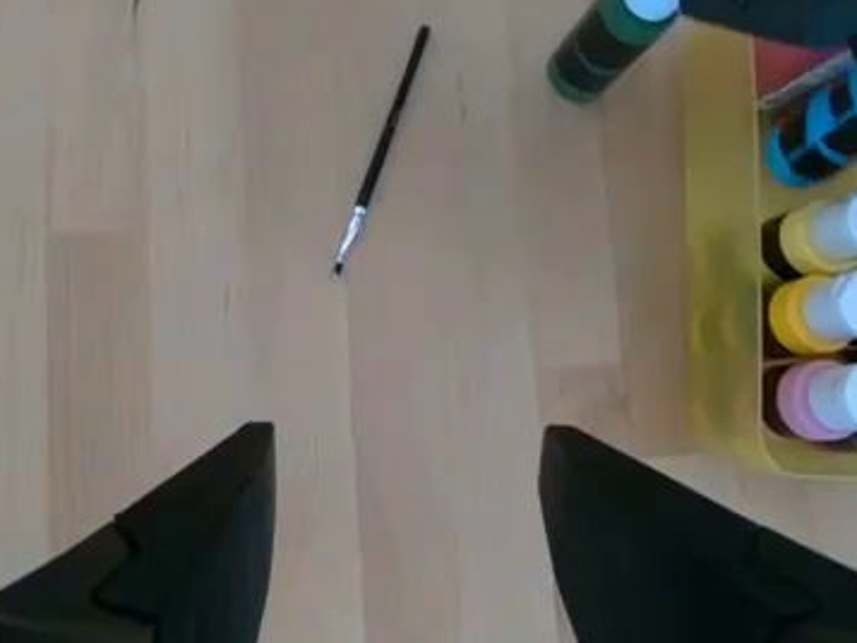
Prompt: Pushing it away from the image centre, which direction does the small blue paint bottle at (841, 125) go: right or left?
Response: right

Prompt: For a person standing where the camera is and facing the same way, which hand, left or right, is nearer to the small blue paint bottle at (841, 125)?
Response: right

